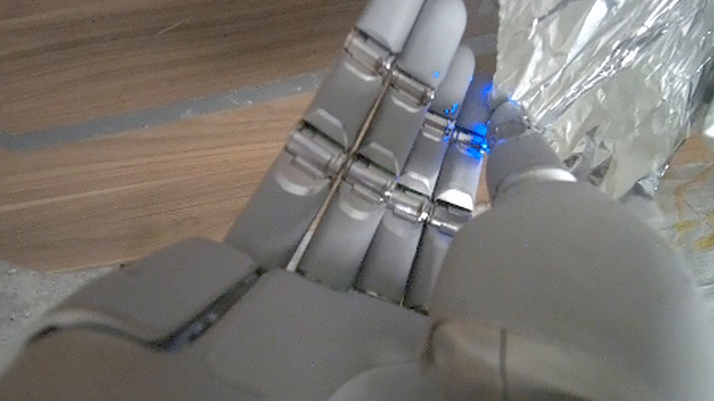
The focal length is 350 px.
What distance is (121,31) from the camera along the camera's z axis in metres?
0.265

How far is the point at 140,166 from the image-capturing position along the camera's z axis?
388 mm

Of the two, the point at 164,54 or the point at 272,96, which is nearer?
the point at 164,54

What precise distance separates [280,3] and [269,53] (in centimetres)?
4.0

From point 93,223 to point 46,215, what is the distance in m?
0.041

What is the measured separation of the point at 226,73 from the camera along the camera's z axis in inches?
11.69

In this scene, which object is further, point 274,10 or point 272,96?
point 272,96

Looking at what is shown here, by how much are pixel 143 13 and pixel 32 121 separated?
0.521 ft

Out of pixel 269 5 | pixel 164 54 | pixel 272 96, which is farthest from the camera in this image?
pixel 272 96

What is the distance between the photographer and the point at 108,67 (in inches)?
11.38

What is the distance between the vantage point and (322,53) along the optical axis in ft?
0.934

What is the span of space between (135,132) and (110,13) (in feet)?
0.380

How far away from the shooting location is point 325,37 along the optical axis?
27.3cm

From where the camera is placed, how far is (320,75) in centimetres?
30.1

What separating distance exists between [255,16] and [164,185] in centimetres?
23.6

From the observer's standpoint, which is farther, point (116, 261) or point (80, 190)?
point (116, 261)

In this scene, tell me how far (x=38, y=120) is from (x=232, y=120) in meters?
0.151

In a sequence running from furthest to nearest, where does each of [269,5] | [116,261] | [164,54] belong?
[116,261] → [164,54] → [269,5]

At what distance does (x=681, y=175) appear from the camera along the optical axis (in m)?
0.438

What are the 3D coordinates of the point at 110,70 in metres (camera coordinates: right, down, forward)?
(-0.181, -0.089, 0.291)

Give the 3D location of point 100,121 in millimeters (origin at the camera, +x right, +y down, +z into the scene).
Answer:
(-217, -62, 335)

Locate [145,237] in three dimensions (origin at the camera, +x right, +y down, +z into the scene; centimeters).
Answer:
(-28.2, 4.8, 51.7)

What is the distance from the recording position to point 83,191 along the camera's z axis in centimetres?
41.9
